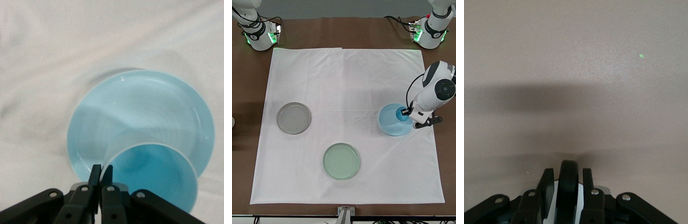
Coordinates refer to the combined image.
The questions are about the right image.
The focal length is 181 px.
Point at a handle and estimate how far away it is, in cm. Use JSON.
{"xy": [567, 191], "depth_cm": 14.3}
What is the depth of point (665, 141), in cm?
19.7
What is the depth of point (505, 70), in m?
0.180
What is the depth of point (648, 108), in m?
0.191
